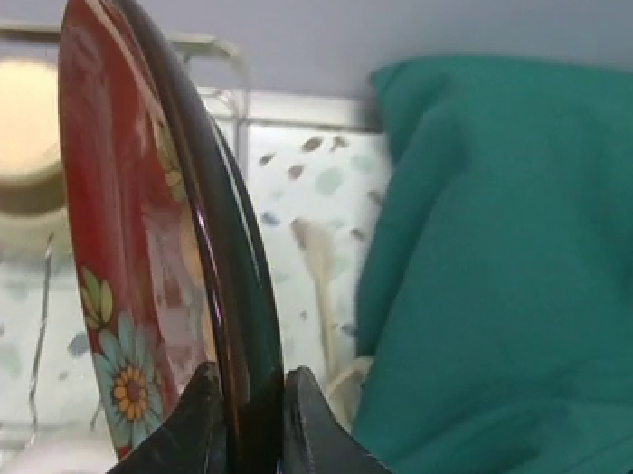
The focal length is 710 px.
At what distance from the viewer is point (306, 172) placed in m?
0.465

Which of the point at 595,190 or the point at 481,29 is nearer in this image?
the point at 595,190

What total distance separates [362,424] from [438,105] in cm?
18.7

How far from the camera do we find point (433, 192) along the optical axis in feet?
1.344

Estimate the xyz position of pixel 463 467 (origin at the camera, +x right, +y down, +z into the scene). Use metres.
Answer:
(0.071, 0.112, 0.341)

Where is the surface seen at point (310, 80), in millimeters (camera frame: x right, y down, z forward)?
(-5, -104, 488)

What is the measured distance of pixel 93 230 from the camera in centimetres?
20.2

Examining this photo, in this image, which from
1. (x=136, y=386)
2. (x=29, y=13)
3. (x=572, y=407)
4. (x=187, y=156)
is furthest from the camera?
(x=29, y=13)

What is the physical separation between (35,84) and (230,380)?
266 millimetres

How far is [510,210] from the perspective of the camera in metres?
0.394

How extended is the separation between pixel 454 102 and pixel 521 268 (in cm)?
10.1

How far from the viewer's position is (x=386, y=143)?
0.482 meters

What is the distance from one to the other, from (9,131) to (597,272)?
12.40 inches

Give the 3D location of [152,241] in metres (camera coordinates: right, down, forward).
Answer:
(-0.038, 0.001, 0.165)

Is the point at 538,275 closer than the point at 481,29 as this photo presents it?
Yes

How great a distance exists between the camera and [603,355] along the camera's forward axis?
0.387m

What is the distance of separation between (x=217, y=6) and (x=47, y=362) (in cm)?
22.7

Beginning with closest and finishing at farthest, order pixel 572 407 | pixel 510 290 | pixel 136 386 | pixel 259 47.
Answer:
1. pixel 136 386
2. pixel 572 407
3. pixel 510 290
4. pixel 259 47

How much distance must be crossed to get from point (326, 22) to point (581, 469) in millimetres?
282

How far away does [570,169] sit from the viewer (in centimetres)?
41.1

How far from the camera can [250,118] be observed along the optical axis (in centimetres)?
47.6

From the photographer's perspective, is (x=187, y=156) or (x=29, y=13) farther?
(x=29, y=13)

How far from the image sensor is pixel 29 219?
1.135ft
